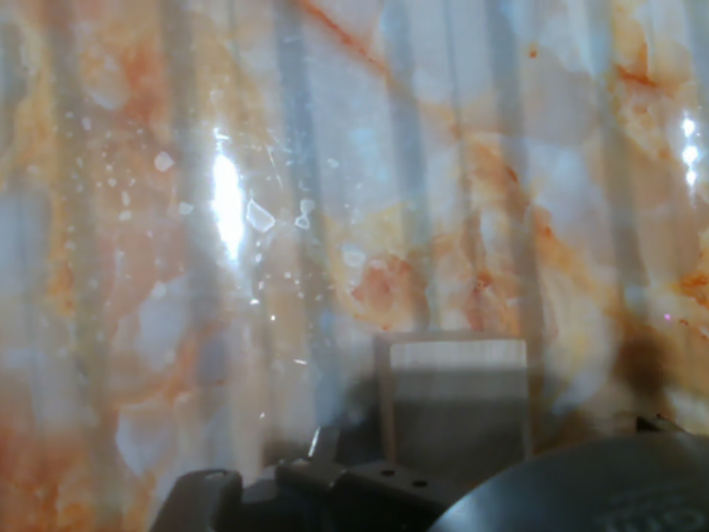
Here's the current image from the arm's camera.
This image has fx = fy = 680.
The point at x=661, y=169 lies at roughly 0.30 m from the camera.
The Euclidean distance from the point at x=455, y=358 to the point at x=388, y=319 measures 0.05 m.
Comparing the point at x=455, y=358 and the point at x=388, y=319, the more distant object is the point at x=388, y=319.
